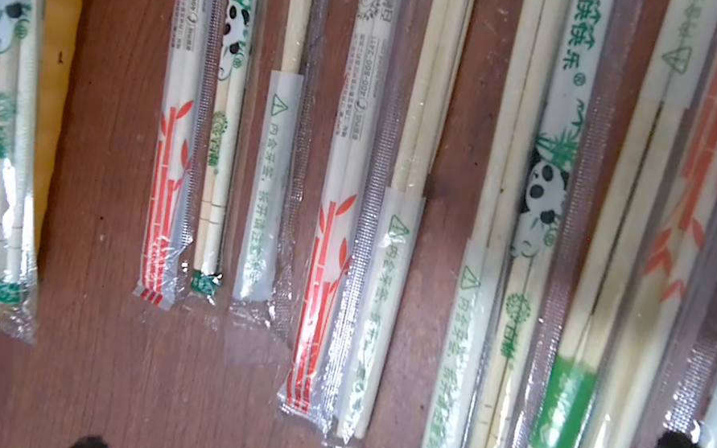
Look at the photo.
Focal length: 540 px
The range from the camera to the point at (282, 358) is 195 mm.
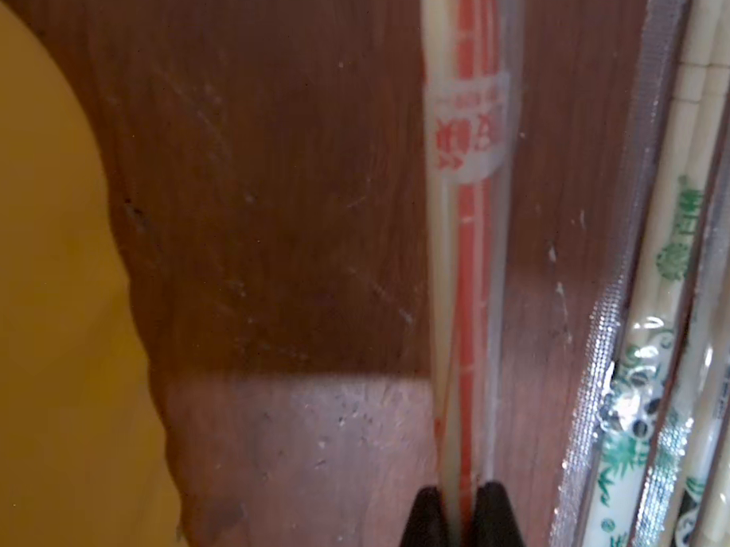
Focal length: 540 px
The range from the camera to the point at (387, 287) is 110 mm.
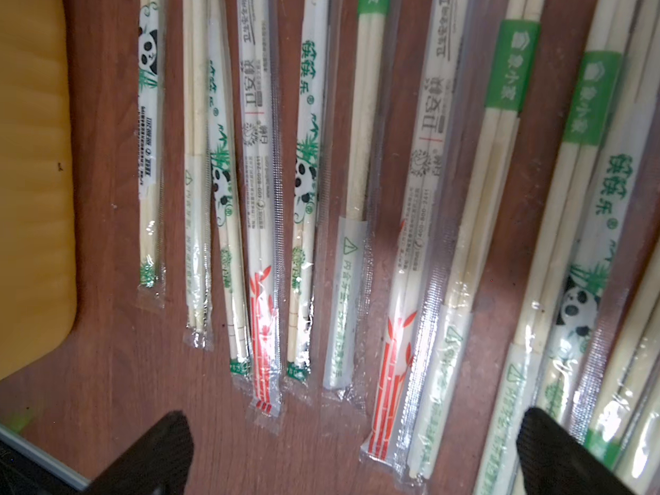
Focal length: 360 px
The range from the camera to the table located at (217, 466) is 217 mm.
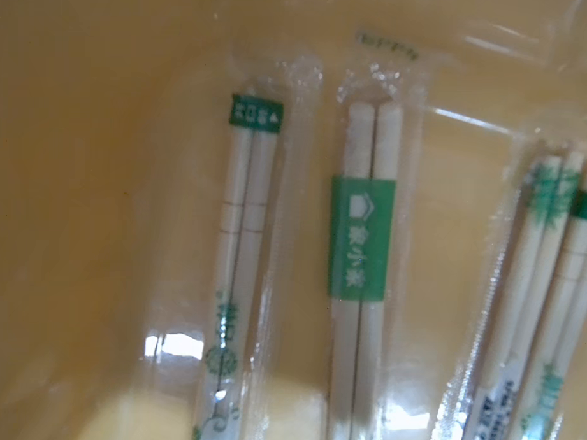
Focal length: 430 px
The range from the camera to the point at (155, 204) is 103 mm.
